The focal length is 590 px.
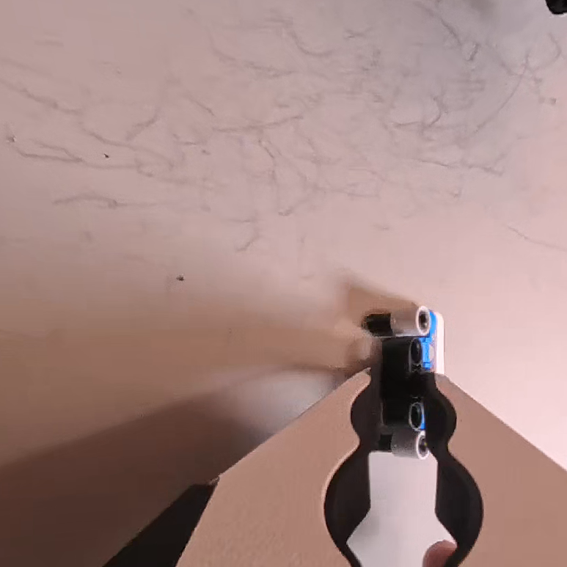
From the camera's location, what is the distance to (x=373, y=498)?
0.15 m

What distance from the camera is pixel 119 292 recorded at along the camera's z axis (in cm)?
15.6

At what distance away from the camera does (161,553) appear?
8.1 centimetres

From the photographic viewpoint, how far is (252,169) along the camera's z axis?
0.540 ft

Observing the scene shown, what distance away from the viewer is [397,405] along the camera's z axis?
0.474ft

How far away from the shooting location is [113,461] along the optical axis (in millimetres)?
149

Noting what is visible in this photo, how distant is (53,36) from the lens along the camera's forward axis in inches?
6.47
